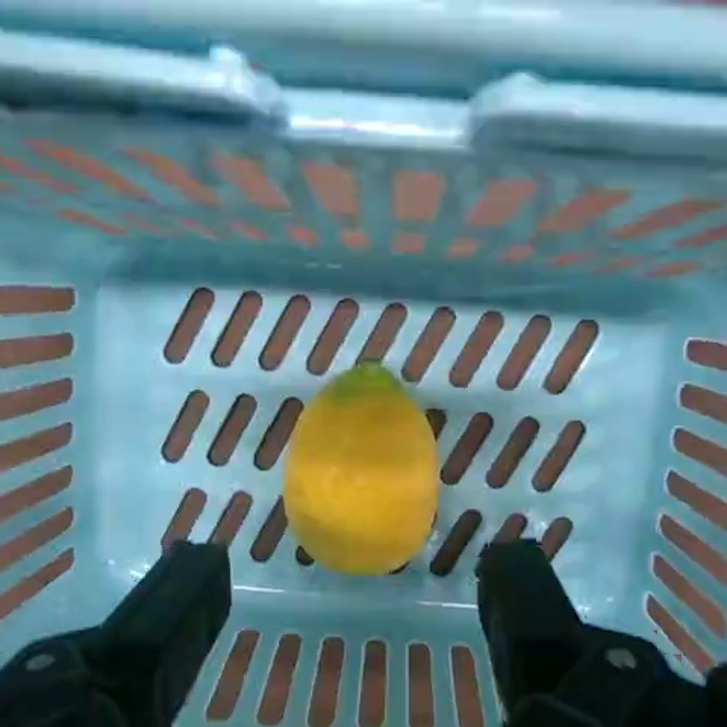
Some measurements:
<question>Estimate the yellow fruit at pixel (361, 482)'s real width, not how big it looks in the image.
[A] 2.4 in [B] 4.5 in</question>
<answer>[A]</answer>
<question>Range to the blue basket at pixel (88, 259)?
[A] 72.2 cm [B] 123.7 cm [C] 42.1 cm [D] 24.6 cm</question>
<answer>[D]</answer>
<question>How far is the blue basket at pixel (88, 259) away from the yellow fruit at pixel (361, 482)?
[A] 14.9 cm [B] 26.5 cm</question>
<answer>[A]</answer>
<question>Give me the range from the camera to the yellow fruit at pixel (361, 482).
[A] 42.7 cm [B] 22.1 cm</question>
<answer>[B]</answer>
